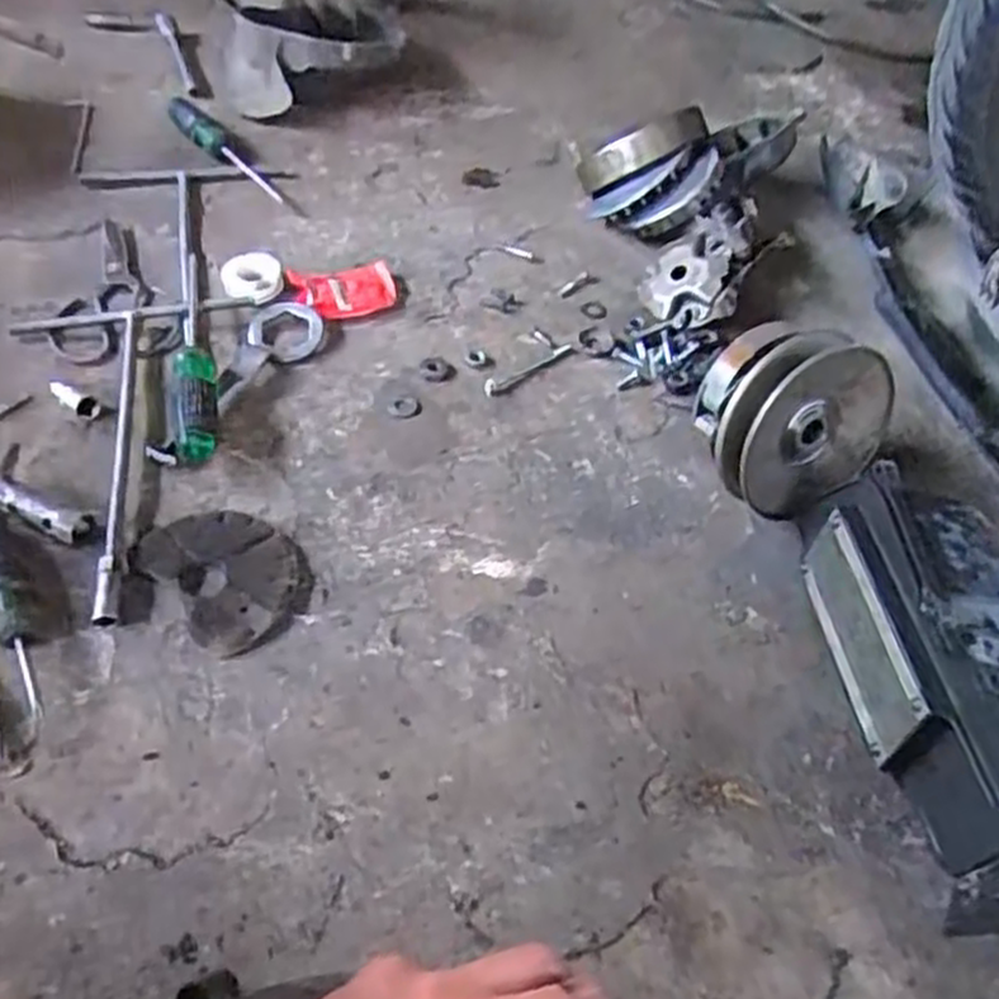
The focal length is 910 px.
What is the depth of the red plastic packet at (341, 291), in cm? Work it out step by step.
Edges: (293, 298), (398, 288)
Actual size ≈ 9.3 cm
Size in the image = √((398 - 293)² + (298 - 288)²) = 105 px
Distance = focal length · actual size / size in the image = 910 · 9.3 / 105 = 80.6 cm
